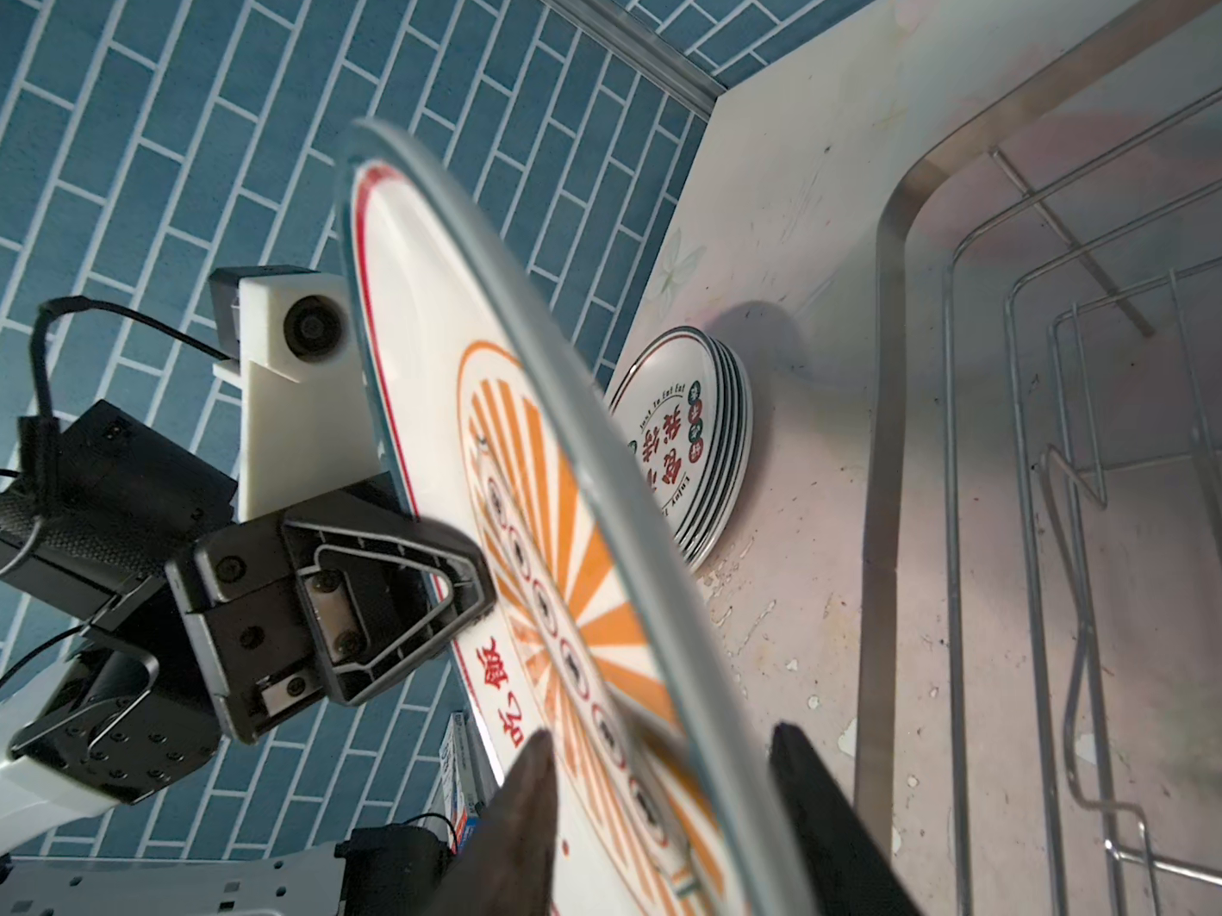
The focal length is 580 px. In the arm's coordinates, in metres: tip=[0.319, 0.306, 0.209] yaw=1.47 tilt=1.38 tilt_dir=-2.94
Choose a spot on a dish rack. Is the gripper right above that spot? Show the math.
Dish rack: at (1212, 260)
Spot straight below the gripper: (1181, 859)
Gap right in the picture ≈ 0.104 m
Gap up in the picture ≈ 0.161 m
Picture right, in the arm's axes = (cos(yaw), sin(yaw)) = (cos(1.47), sin(1.47)) = (0.101, 0.995)
Picture up, in the arm's axes = (-sin(yaw), cos(yaw)) = (-0.995, 0.101)
Move = gap right × picture right + gap up × picture up = 0.104 × (0.101, 0.995) + 0.161 × (-0.995, 0.101) = (-0.150, 0.120) m
Goal = tip + move = (0.319, 0.306) + (-0.150, 0.120) = (0.169, 0.426) m
Distance to move = √((-0.150)² + 0.120²) = 0.192 m
Lined up (within 0.02 m)? 0.192 ≥ 0.02, so no
